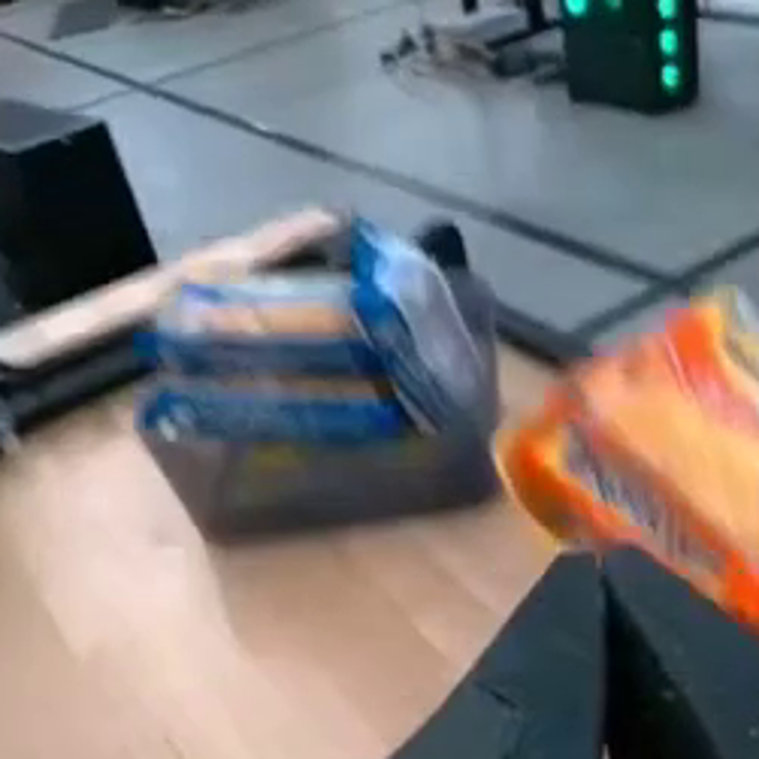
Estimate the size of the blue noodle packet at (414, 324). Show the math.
True span ≈ 12.7 cm
Opposite edges: (366, 222), (463, 426)
Apparent span = √((463 - 366)² + (426 - 222)²) = 226 px
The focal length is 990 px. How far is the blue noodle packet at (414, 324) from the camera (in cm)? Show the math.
Distance from the camera = focal length × true span / apparent span = 990 × 12.7 / 226 = 55.6 cm
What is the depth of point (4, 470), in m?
0.645
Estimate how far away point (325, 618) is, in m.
0.493
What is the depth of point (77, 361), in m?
0.761
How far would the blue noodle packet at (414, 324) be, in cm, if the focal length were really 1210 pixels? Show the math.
Distance from the camera = focal length × true span / apparent span = 1210 × 12.7 / 226 = 68.0 cm
